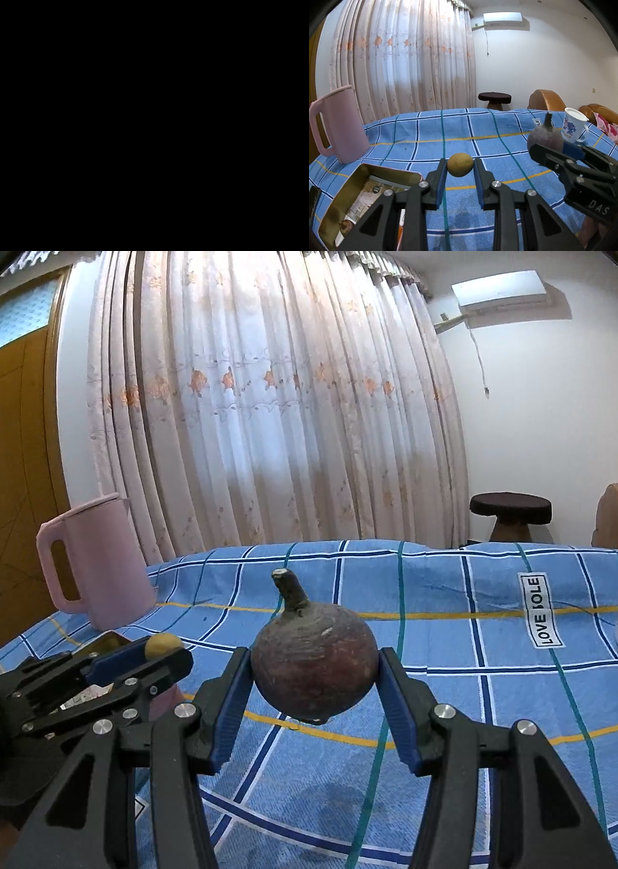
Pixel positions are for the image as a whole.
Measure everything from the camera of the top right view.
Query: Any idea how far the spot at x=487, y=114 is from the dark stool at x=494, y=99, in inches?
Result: Roughly 65 inches
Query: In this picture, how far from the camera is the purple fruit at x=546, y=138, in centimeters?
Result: Roughly 10 centimeters
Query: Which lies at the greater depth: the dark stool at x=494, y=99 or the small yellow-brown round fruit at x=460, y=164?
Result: The dark stool
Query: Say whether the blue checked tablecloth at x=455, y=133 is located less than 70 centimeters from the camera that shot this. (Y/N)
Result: Y
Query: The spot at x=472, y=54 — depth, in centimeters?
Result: Roughly 199 centimeters
